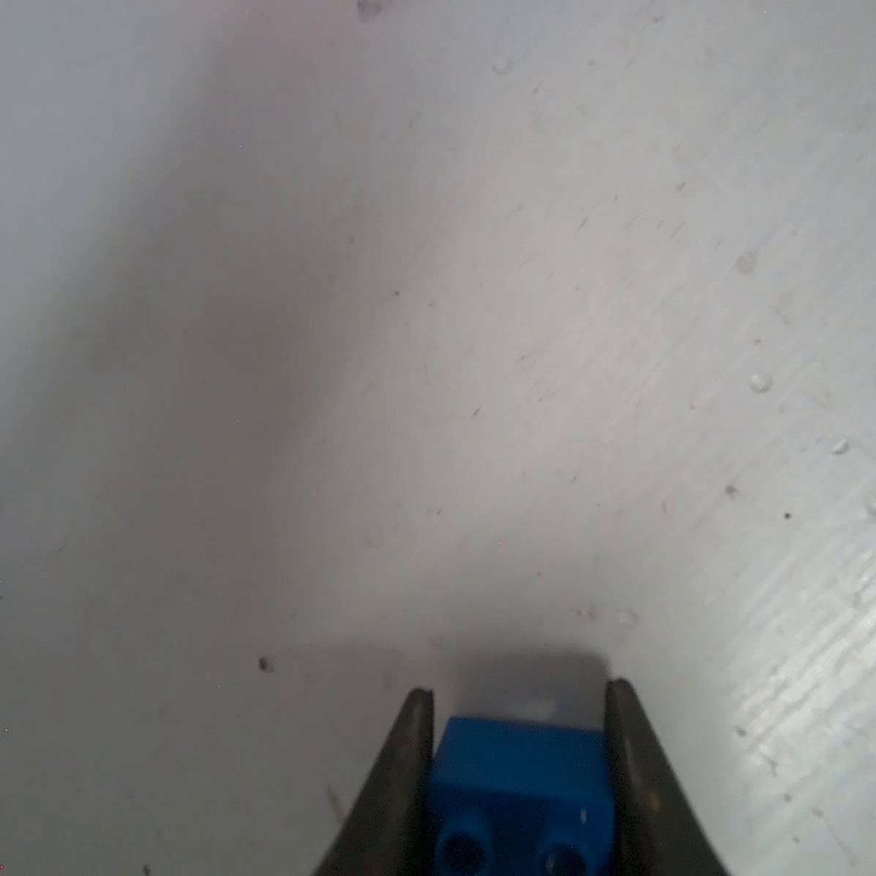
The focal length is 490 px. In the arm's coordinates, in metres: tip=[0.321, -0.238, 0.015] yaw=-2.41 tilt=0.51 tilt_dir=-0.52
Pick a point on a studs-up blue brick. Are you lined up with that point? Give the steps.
Studs-up blue brick: pixel (520, 810)
Spot straight below the gripper: (506, 706)
Gap right in the picture ≈ 0.006 m
Gap up in the picture ≈ -0.005 m
Picture right, in the arm's axes = (cos(yaw), sin(yaw)) = (cos(-2.41), sin(-2.41)) = (-0.744, -0.668)
Picture up, in the arm's axes = (-sin(yaw), cos(yaw)) = (0.668, -0.744)
Move = gap right · picture right + gap up · picture up = 0.006 · (-0.744, -0.668) + (-0.005) · (0.668, -0.744) = (-0.008, 0.000) m
Goal = tip + move = (0.321, -0.238) + (-0.008, 0.000) = (0.313, -0.238) m
Length of the move = √((-0.008)² + 0.000²) = 0.008 m
Lined up (within 0.02 m)? 0.008 < 0.02, so yes
